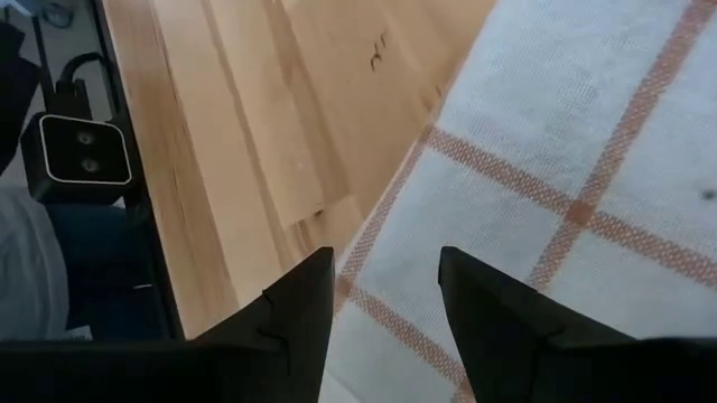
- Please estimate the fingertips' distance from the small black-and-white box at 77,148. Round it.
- about 20 cm
